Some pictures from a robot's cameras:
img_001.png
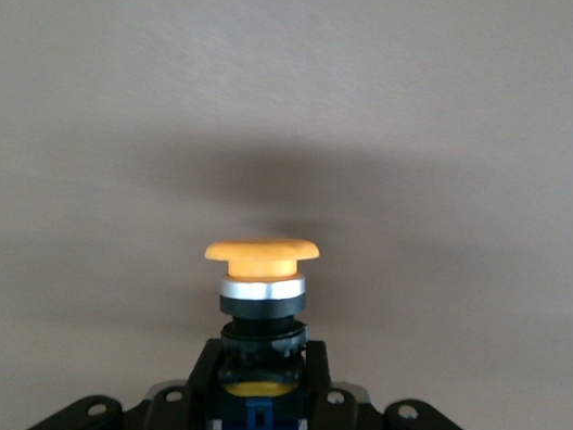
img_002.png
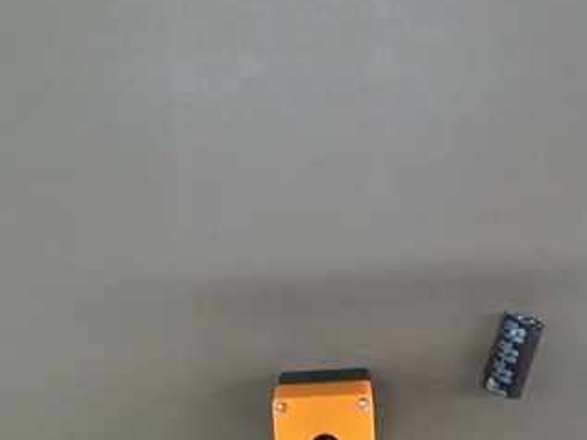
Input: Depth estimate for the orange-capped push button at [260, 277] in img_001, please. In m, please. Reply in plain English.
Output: Measured from the camera, the orange-capped push button at [260, 277] in img_001 is 0.138 m away.
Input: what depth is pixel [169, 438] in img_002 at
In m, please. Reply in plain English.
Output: Pixel [169, 438] in img_002 lies at roughly 0.579 m from the camera.
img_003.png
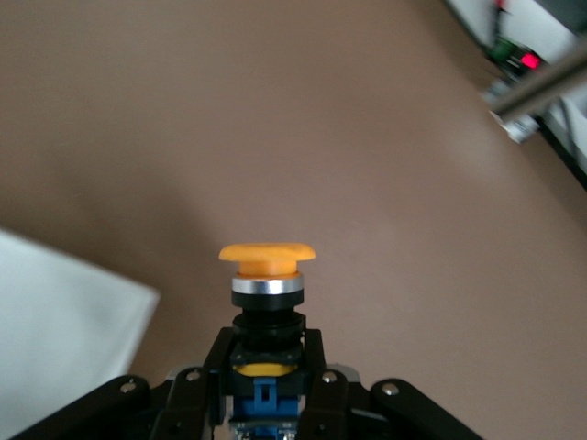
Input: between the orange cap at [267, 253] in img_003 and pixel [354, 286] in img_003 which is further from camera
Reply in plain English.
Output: Measured from the camera, the farther of the orange cap at [267, 253] in img_003 and pixel [354, 286] in img_003 is pixel [354, 286] in img_003.
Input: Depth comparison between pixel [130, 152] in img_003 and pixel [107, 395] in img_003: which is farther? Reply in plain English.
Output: From the camera's viewpoint, the farther of pixel [130, 152] in img_003 and pixel [107, 395] in img_003 is pixel [130, 152] in img_003.
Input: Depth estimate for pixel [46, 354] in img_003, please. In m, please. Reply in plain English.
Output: Along the camera's viewing axis, pixel [46, 354] in img_003 is 0.216 m out.
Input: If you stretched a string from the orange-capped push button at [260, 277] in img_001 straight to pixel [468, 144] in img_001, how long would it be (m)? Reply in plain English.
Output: The distance from the orange-capped push button at [260, 277] in img_001 to pixel [468, 144] in img_001 is 0.149 m.
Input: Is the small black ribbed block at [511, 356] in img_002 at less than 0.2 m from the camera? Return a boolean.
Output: false
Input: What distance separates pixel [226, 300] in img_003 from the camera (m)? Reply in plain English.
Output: The distance from the camera to pixel [226, 300] in img_003 is 0.417 m.
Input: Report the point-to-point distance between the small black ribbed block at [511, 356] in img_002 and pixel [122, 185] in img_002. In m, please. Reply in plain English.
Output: The straight-line distance between the small black ribbed block at [511, 356] in img_002 and pixel [122, 185] in img_002 is 0.323 m.
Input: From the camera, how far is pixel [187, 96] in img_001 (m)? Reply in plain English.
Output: Along the camera's viewing axis, pixel [187, 96] in img_001 is 0.217 m out.
